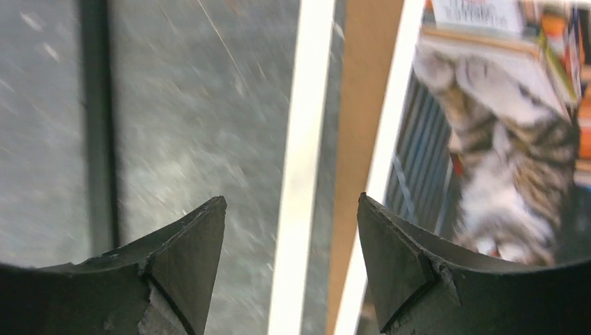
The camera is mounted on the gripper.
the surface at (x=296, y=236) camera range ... 244 millimetres
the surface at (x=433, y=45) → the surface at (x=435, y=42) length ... 3 millimetres
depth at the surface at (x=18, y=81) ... 226 millimetres
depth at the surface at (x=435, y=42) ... 236 millimetres
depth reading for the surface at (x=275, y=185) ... 241 millimetres
